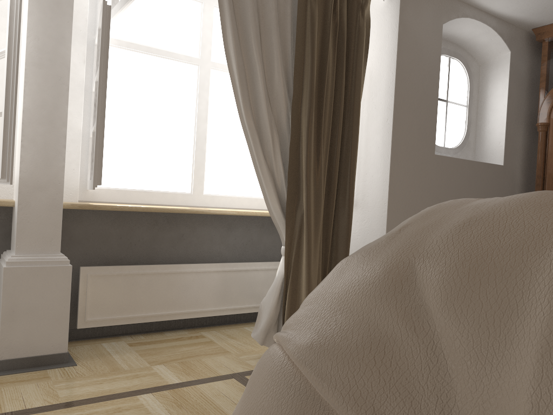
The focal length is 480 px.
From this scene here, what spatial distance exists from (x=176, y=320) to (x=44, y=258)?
1064 millimetres

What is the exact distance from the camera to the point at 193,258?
320 cm

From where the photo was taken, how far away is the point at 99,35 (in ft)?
8.46

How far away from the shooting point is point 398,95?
2.94m

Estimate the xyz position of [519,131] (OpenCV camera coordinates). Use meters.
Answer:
(1.87, -0.59, 3.70)

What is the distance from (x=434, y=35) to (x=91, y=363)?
2.81m

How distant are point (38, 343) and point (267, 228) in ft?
5.55

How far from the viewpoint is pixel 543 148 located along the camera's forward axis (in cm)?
357

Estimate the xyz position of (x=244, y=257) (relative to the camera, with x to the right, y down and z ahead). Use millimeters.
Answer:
(-226, 357, 3421)

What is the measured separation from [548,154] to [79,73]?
10.7 feet

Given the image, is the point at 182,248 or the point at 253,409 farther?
the point at 182,248

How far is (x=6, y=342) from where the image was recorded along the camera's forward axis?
2.24m

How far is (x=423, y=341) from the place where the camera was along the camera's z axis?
0.36 metres

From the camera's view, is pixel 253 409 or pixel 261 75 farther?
pixel 261 75

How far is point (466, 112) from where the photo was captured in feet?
12.2

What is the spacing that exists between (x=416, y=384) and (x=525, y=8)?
12.1 feet

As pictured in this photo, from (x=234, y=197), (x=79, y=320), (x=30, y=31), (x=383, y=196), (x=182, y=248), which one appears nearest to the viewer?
(x=30, y=31)

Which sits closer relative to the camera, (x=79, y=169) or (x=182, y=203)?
(x=79, y=169)

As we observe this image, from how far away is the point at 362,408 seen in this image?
1.16ft

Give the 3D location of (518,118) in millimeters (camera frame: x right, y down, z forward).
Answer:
(1859, -688, 3685)

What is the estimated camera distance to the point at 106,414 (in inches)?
74.0

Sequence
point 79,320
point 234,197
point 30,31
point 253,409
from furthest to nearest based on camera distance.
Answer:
point 234,197
point 79,320
point 30,31
point 253,409

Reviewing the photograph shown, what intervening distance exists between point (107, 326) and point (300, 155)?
1.56 metres
